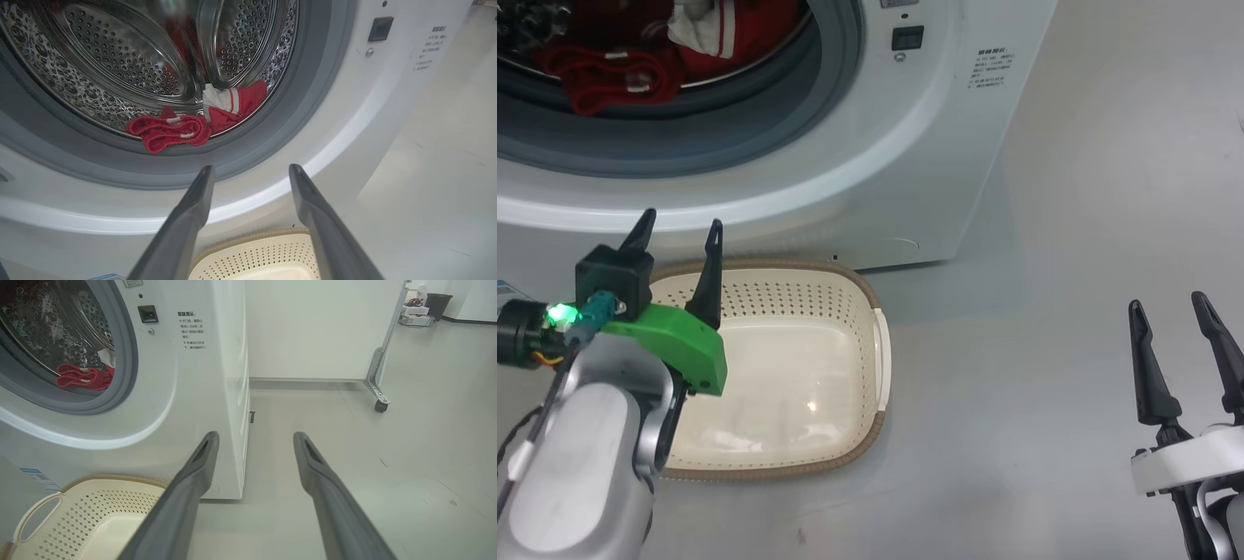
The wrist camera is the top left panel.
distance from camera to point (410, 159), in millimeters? That's 591mm.
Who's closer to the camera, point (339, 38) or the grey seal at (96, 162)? It's point (339, 38).
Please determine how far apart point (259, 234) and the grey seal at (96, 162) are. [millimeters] My estimate is 265mm.
